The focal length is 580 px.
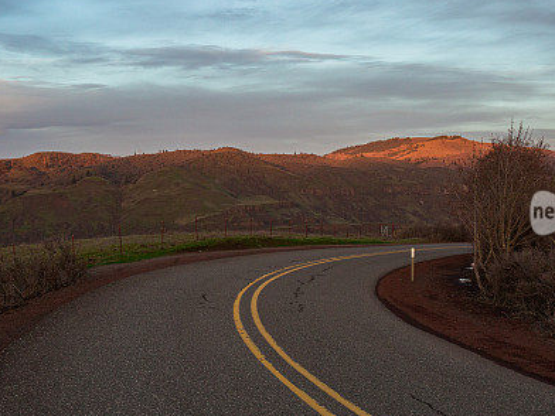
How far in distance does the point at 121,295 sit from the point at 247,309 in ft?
12.0

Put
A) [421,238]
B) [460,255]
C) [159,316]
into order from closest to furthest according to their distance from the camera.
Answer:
[159,316] < [460,255] < [421,238]

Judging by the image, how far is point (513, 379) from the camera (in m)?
7.21

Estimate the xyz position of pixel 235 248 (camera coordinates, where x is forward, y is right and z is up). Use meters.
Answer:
(30.47, -2.19, -2.16)

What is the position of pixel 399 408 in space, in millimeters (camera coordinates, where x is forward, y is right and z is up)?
(6023, 1279, -2097)

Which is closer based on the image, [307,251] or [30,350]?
[30,350]

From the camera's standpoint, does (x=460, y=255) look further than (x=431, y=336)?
Yes

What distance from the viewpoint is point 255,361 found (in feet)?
26.0

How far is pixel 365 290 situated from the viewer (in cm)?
1547

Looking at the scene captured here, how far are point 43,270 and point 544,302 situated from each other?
12603mm

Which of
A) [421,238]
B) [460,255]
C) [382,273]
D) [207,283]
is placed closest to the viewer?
[207,283]

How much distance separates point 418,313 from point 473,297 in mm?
3100

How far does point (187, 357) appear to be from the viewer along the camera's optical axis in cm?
813

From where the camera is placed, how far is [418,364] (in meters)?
7.89

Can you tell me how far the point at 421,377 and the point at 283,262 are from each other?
50.8ft

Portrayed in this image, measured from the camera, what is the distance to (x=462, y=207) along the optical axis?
728 inches

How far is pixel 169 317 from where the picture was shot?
36.3 ft

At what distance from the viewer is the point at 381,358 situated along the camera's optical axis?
820 cm

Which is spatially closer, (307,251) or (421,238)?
(307,251)

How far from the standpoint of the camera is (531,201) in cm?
1713

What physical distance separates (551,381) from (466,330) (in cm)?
336

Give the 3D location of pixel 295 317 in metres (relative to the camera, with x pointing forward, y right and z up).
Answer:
(11.35, 0.35, -2.17)

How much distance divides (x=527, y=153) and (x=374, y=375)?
42.9 feet
